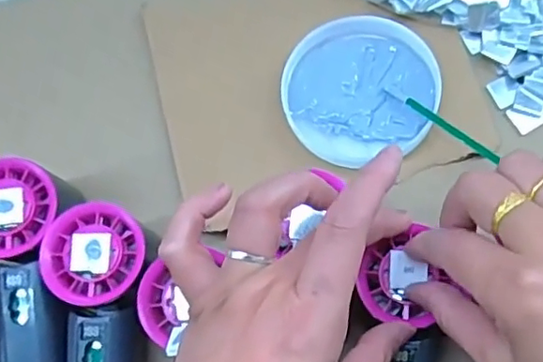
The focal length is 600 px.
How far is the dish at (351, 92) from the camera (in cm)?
39.3
